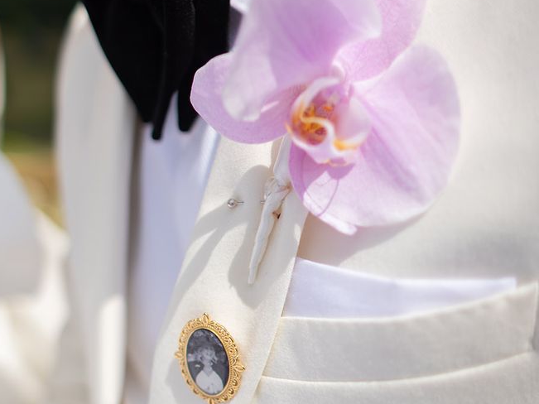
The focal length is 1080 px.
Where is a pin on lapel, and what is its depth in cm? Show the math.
Location: (209, 360)
Edge pixels: (196, 318), (223, 401)
Span in the image = √((223 − 196)² + (401 − 318)²) = 87 px
Real span ≈ 3.0 cm
Distance from the camera = focal length × real span ÷ span in the image = 1080 × 3.0 ÷ 87 = 37.2 cm
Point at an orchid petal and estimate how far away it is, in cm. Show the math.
Location: (389, 148)
Edge pixels: (331, 224), (449, 72)
Span in the image = √((449 − 331)² + (224 − 72)²) = 192 px
Real span ≈ 5.9 cm
Distance from the camera = focal length × real span ÷ span in the image = 1080 × 5.9 ÷ 192 = 33.2 cm
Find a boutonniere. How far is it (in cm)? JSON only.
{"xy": [340, 87], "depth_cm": 32.6}
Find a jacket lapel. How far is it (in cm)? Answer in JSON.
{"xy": [96, 207], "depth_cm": 46.3}
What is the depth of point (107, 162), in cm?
45.3
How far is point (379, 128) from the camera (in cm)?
33.2
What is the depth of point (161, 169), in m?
0.429
